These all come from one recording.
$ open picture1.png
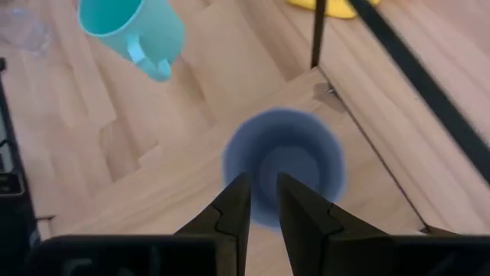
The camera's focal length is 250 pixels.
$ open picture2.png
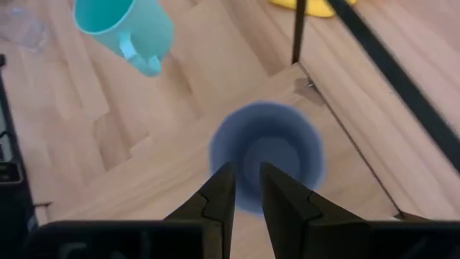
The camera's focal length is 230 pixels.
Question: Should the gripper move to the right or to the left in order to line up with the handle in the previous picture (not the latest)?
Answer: left

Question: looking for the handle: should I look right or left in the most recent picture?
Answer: left

